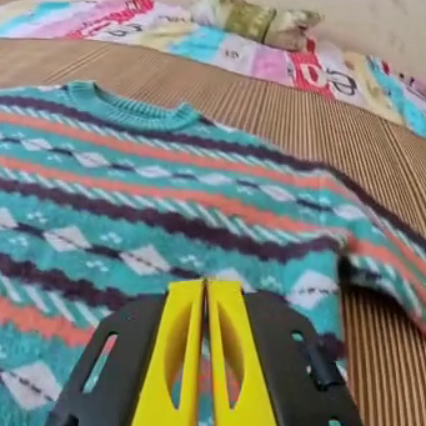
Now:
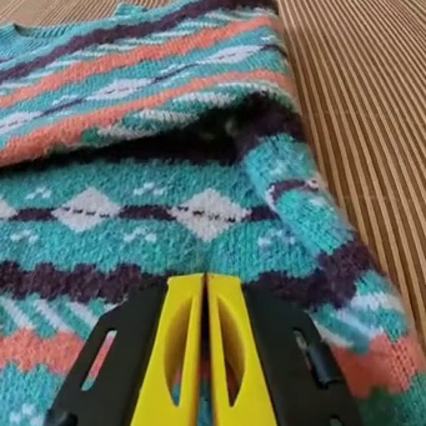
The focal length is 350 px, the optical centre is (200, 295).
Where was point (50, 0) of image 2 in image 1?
[121, 69]
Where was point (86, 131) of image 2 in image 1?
[155, 213]
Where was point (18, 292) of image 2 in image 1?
[87, 306]
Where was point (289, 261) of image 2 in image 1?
hidden
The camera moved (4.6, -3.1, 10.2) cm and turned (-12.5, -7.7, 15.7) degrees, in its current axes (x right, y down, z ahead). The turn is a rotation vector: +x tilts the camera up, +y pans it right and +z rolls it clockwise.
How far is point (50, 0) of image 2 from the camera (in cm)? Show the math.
In image 1: (121, 69)
Lens distortion: too large to triangulate
Depth by eye: about 50.4 cm
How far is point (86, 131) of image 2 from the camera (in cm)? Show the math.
In image 1: (155, 213)
Lens distortion: too large to triangulate
Depth by eye: about 21.7 cm
